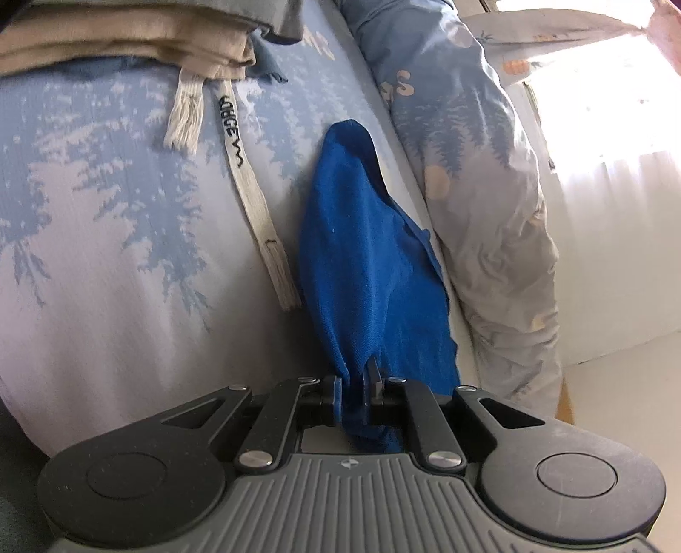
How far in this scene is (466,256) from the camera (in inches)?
26.69

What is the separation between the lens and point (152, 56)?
108mm

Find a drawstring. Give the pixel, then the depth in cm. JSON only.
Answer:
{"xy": [255, 212], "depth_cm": 18.0}

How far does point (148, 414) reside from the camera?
99 mm

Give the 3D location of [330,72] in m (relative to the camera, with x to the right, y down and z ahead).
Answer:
(-0.033, -0.296, 0.356)

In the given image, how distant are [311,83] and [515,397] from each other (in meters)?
1.008

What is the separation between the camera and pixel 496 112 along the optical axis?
556mm

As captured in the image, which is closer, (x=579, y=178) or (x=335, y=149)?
(x=335, y=149)

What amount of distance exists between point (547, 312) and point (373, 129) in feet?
2.524

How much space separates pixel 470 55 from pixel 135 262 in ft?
2.362

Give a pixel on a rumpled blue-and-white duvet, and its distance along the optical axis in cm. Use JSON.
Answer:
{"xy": [481, 191], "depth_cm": 61.0}

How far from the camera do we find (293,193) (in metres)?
0.219

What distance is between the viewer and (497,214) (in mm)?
635

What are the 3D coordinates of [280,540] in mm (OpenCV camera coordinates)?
(-12, 40, 37)

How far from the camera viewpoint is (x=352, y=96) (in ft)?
1.343

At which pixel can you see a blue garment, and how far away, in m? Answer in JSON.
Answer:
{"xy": [362, 264], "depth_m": 0.179}

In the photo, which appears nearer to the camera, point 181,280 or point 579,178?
point 181,280

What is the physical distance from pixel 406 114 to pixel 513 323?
0.616 meters

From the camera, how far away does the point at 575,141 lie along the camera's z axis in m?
1.010

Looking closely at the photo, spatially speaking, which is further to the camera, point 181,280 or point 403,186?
point 403,186
